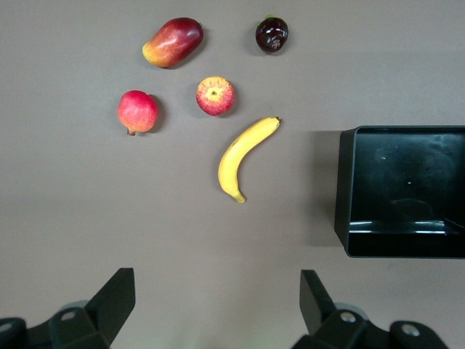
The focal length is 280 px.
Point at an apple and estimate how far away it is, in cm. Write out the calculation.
Location: (215, 91)
Edge pixels: (215, 76), (215, 115)
Apparent span = 115 - 76 = 39 px
Real span: about 6.9 cm
Distance = focal length * real span / apparent span = 280 * 6.9 / 39 = 49.5 cm
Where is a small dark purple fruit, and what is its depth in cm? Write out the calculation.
Location: (272, 32)
Edge pixels: (272, 16), (272, 51)
Apparent span = 51 - 16 = 35 px
Real span: about 6.0 cm
Distance = focal length * real span / apparent span = 280 * 6.0 / 35 = 48.0 cm
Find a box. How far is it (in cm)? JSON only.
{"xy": [401, 194], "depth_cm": 59.8}
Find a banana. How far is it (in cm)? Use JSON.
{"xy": [265, 126], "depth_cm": 55.2}
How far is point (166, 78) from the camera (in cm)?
57.8
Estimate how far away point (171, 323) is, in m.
0.679
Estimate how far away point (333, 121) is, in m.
0.578
